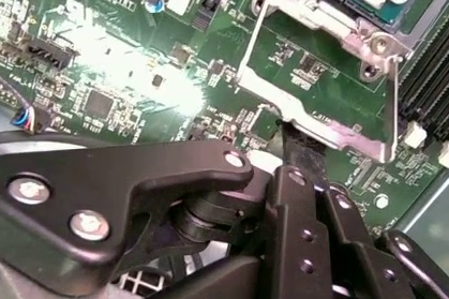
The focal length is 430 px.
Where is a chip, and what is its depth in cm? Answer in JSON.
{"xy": [98, 105], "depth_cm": 19.6}
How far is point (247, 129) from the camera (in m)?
0.203
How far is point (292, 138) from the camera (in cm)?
15.7
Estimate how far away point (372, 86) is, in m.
0.194
